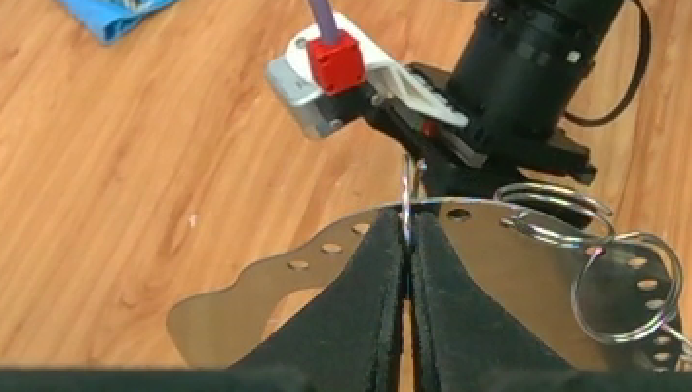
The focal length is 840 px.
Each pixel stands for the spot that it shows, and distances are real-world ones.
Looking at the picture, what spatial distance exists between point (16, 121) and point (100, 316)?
8.77 inches

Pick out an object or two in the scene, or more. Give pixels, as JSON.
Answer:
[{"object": "keyring", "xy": [583, 240]}]

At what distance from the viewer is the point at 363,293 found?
4.15 inches

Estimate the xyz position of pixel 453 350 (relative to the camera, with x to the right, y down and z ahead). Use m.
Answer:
(0.011, 0.015, 0.086)

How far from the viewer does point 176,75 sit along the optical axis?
69.1cm

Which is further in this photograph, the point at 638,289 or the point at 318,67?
the point at 318,67

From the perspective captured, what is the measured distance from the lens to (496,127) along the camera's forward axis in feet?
1.221

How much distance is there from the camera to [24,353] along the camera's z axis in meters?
0.585

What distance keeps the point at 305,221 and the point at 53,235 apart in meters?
0.194

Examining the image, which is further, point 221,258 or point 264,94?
point 264,94

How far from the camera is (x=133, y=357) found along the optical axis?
559 mm

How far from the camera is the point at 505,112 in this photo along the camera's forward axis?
0.375 metres

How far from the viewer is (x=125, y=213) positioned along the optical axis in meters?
0.625

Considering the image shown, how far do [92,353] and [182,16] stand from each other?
0.992 ft

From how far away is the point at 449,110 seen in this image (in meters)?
0.366

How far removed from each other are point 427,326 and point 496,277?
5.4cm

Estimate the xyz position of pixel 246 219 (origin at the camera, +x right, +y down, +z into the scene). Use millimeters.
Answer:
(-67, 15, 592)
